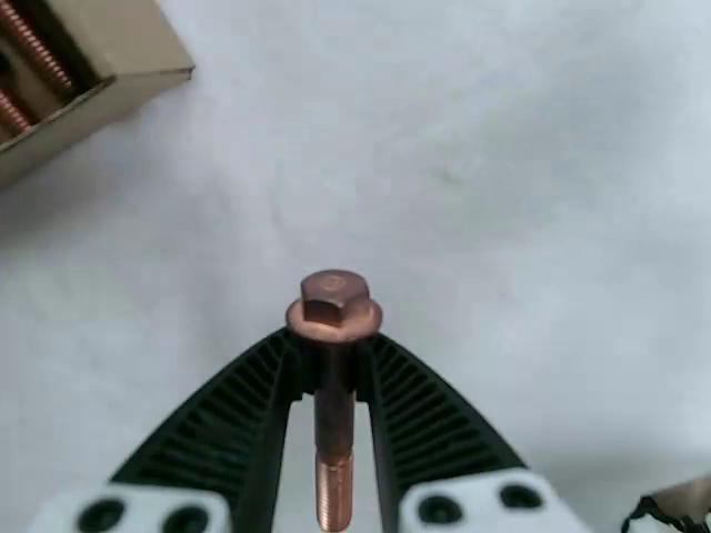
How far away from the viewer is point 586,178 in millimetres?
173

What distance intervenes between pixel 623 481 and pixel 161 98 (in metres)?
0.24

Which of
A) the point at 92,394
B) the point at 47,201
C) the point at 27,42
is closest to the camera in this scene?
the point at 27,42

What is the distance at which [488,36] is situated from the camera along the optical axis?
0.513ft

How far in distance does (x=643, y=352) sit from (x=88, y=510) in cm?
19.8

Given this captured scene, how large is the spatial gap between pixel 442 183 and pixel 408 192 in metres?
0.01

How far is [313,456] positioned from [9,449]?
13.5 centimetres

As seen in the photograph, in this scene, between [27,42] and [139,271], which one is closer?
[27,42]

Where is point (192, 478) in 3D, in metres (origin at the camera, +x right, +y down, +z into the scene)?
(-0.027, 0.035, 0.082)

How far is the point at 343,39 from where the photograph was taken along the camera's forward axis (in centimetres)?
15.7

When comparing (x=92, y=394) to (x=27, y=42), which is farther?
(x=92, y=394)

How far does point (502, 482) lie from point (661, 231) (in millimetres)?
141

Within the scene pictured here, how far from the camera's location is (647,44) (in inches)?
6.17

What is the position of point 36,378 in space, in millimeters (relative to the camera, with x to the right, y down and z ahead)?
(-132, 46, 207)

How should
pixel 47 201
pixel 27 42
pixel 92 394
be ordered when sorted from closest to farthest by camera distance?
pixel 27 42, pixel 47 201, pixel 92 394

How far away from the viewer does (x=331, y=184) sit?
0.17 meters

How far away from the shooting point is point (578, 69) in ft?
0.52

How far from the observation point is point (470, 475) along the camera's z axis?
0.08 metres

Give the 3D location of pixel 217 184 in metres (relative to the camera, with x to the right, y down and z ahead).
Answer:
(-0.049, -0.028, 0.176)

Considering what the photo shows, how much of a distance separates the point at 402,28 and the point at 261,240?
0.09m

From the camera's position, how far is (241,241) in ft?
0.60

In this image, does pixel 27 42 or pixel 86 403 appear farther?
pixel 86 403

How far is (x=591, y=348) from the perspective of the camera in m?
0.20
